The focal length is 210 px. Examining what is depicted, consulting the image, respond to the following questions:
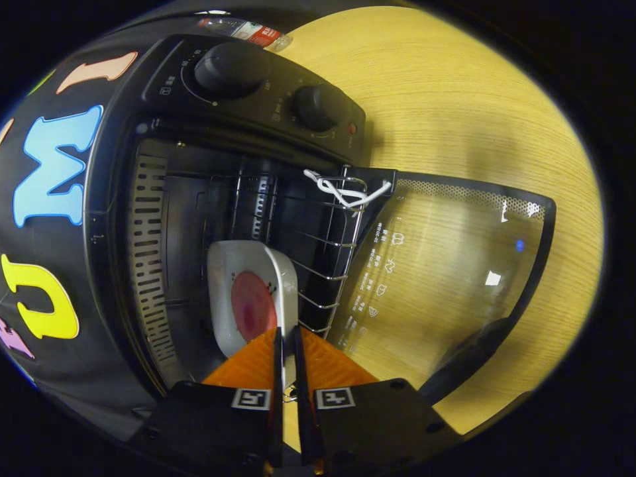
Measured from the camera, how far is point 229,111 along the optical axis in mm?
78

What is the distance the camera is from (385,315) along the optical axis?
152 mm

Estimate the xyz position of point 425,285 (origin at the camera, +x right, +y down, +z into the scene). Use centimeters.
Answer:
(7.9, 3.8, 13.7)

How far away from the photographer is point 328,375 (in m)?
0.080

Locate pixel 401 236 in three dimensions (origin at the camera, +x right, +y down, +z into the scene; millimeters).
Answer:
(63, -2, 152)

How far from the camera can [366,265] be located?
0.168 meters

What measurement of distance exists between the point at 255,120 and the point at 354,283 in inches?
6.00

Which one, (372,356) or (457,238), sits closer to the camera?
(457,238)

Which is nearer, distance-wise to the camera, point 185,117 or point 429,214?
point 185,117

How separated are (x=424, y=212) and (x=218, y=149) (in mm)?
142

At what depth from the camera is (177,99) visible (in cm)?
5.7

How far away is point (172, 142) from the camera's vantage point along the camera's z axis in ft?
0.252

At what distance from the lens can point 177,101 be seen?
58 mm

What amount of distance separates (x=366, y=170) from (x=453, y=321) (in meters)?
0.137

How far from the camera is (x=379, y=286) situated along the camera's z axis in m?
0.159

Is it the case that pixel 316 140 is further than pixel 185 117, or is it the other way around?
pixel 316 140

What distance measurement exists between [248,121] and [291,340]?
5.92 inches
